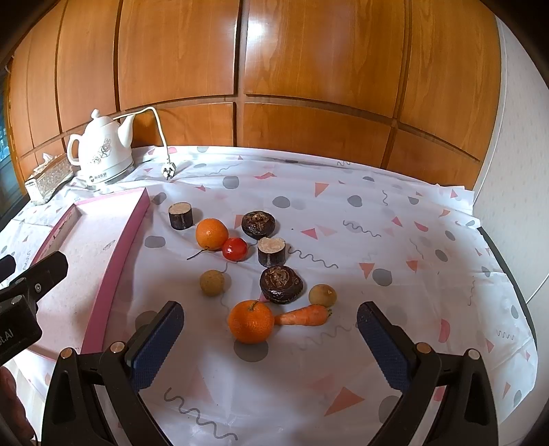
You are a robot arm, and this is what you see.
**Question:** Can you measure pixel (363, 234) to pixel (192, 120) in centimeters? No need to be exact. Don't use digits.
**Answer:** Forty-seven centimetres

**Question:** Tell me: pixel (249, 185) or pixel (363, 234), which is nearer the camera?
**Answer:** Pixel (363, 234)

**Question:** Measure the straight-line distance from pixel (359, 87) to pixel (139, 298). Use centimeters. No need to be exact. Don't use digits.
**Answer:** Fifty-six centimetres

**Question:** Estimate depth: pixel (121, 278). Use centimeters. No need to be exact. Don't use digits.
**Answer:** Twenty centimetres

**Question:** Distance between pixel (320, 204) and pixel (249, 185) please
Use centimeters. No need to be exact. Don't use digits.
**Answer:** Thirteen centimetres

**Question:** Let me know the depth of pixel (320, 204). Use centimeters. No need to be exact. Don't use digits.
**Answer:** Thirty-six centimetres

